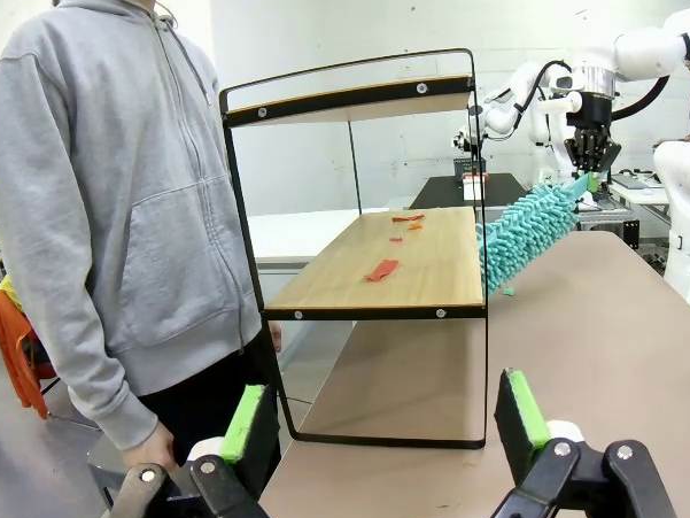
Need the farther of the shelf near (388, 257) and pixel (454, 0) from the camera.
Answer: Pixel (454, 0)
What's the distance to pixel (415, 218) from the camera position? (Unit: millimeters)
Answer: 640 millimeters
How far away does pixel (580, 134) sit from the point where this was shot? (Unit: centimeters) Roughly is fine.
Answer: 66 centimeters
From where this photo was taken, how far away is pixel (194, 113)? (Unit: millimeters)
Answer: 586 millimeters
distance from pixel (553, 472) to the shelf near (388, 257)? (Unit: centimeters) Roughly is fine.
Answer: 40 centimeters
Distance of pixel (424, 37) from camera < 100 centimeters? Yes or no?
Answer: No
